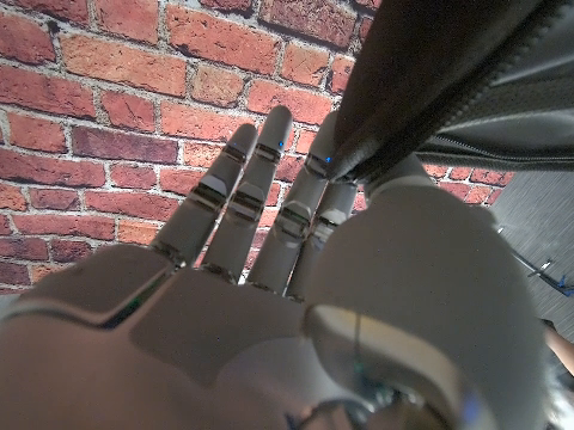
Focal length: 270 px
Determine whether the point at (275, 18) is positioned farther from the camera than the point at (57, 246). True or false?
Answer: false
Which lies at the greater depth: the point at (132, 139) or the point at (68, 259)?
Answer: the point at (68, 259)
What's the camera's distance to the point at (166, 127) in centimeters?
Answer: approximately 51.5 cm
